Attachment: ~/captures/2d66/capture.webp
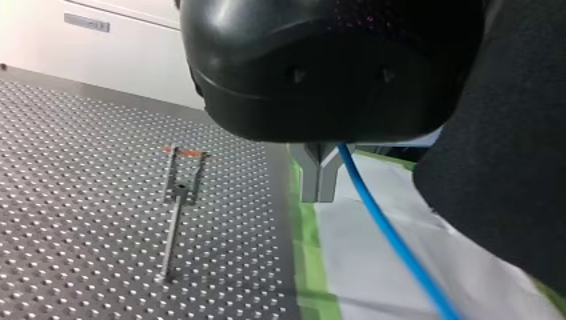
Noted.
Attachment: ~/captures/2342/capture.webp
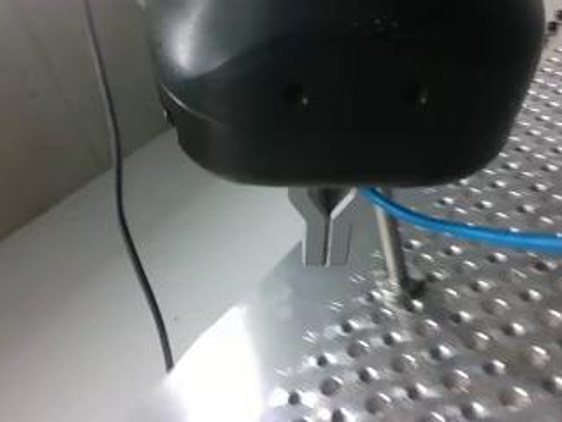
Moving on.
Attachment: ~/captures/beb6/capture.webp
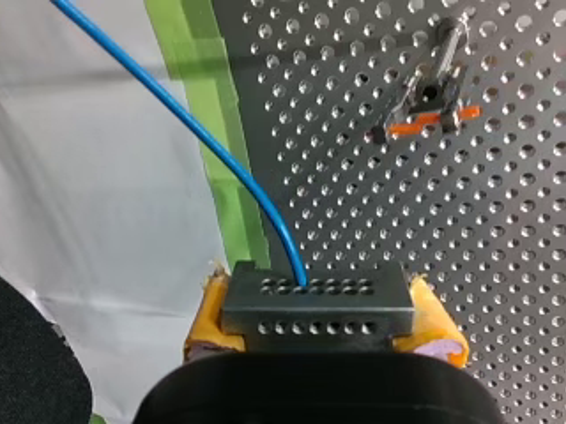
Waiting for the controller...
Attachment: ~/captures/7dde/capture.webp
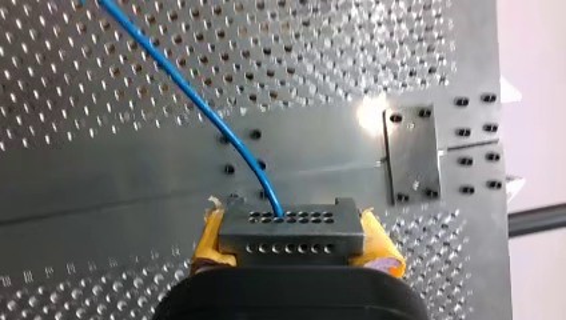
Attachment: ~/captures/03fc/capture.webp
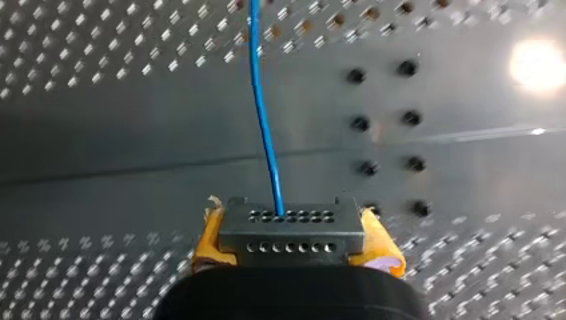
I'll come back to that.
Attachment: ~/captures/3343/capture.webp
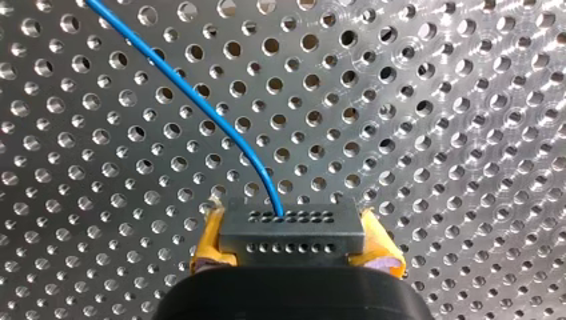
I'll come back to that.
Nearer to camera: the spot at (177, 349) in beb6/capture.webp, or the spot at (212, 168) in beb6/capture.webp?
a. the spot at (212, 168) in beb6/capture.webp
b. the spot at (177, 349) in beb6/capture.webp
a
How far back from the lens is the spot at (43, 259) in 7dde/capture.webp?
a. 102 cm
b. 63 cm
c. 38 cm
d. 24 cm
c
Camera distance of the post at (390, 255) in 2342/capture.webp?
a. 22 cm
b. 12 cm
a
